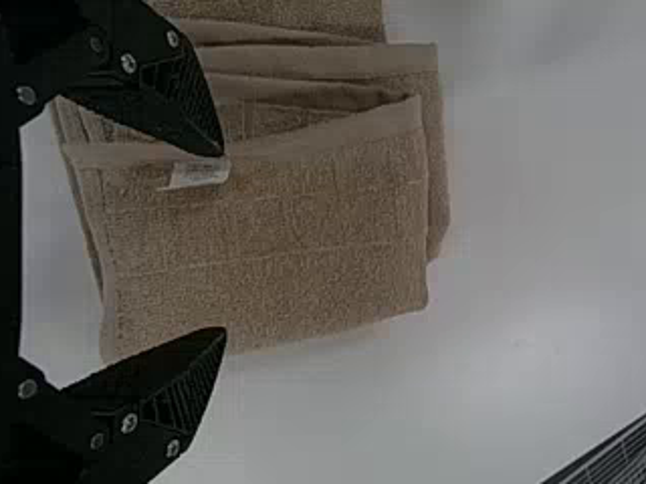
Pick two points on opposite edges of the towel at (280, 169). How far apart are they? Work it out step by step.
True size ≈ 19.8 cm
Opposite edges: (73, 186), (442, 156)
Size in pixels = √((442 − 73)² + (186 − 156)²) = 370 px
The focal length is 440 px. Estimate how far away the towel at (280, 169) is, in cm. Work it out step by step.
Depth = focal length × true size / size in pixels = 440 × 19.8 / 370 = 23.5 cm
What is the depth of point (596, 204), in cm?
35.4
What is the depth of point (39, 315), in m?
0.228
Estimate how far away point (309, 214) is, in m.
0.244
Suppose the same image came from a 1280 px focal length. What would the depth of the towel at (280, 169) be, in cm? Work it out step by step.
Depth = focal length × true size / size in pixels = 1280 × 19.8 / 370 = 68.5 cm
